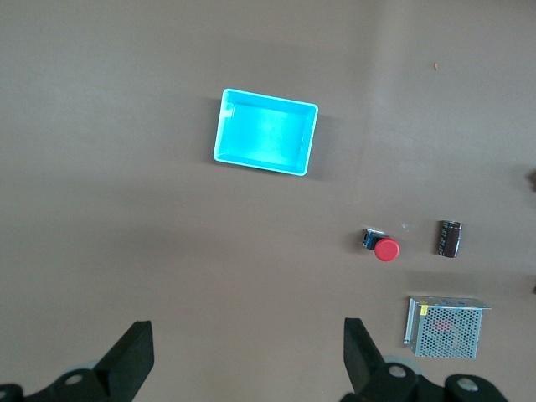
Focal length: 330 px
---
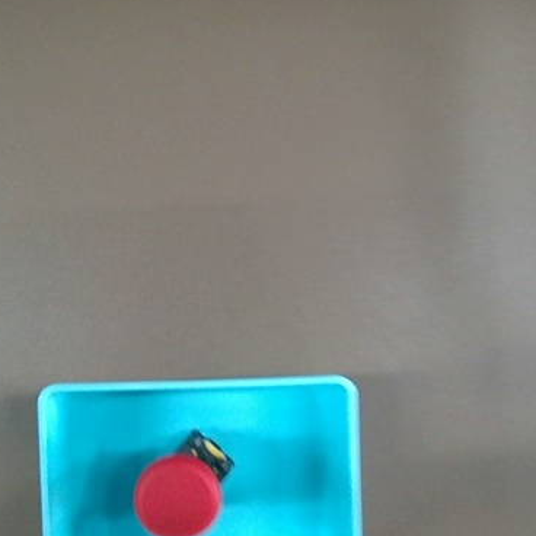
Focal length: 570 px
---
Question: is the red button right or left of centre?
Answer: Left

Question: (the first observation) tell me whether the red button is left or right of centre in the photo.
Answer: Right

